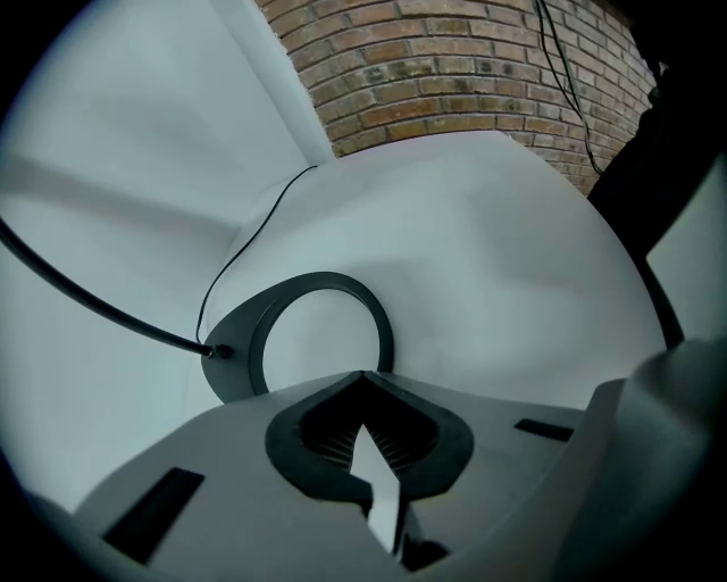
depth of pixel (342, 171):
0.258 m
pixel (267, 216) z distance from camera:
0.263 m
range delta pixel (218, 176) minus pixel (369, 352):
0.110 m
shallower of pixel (484, 148) and pixel (487, 289):
pixel (487, 289)
